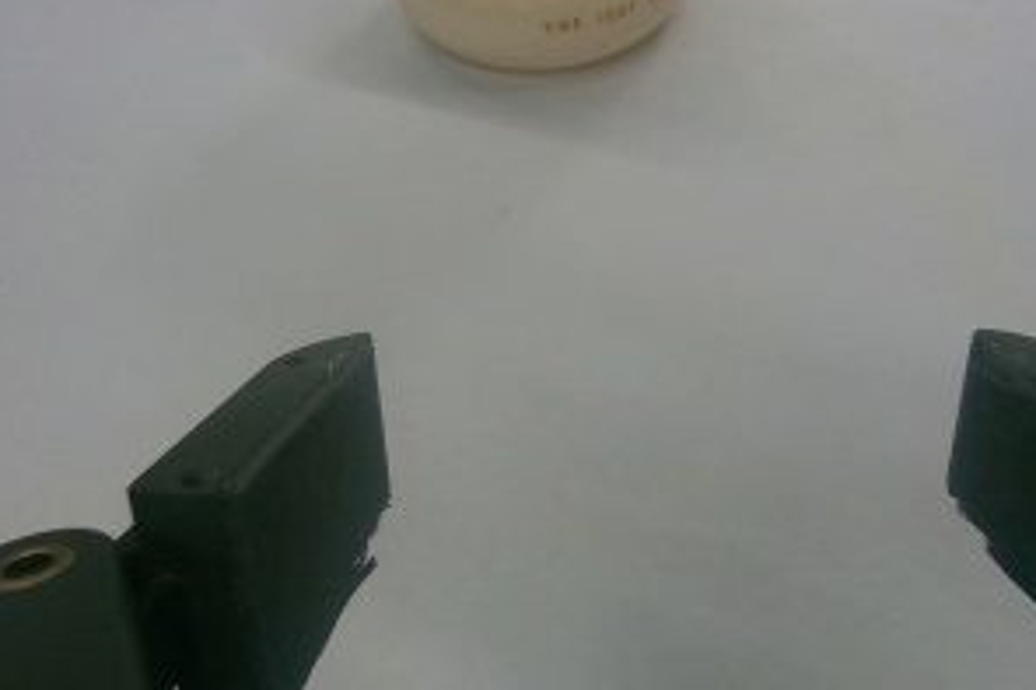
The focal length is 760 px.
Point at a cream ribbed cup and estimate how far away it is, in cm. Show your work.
Pixel: (519, 15)
Edges: (411, 15), (666, 15)
Span in the image = 666 − 411 = 255 px
True span ≈ 8.5 cm
Distance = focal length × true span ÷ span in the image = 760 × 8.5 ÷ 255 = 25.3 cm
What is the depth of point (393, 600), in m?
0.16
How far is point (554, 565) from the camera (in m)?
0.16
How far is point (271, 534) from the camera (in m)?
0.07
